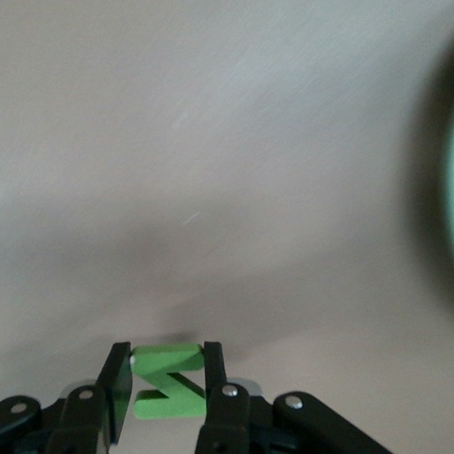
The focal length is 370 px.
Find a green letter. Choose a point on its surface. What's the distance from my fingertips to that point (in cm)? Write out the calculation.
Where the fingertips would meet: at (166, 361), depth: about 16.4 cm
Green letter: at (166, 383), depth: about 14.9 cm
Forward = object depth - fingertip depth = 14.9 - 16.4 = -1.5 cm
Right of the fingertips: about 0.1 cm
Down from the fingertips: about 0.3 cm
Total distance = sqrt(forward^2 + right^2 + down^2) = sqrt((-1.5)^2 + 0.1^2 + 0.3^2) = 1.5 cm
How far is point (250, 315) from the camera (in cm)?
18.2
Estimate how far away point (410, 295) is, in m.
0.181
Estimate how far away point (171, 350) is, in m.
0.150
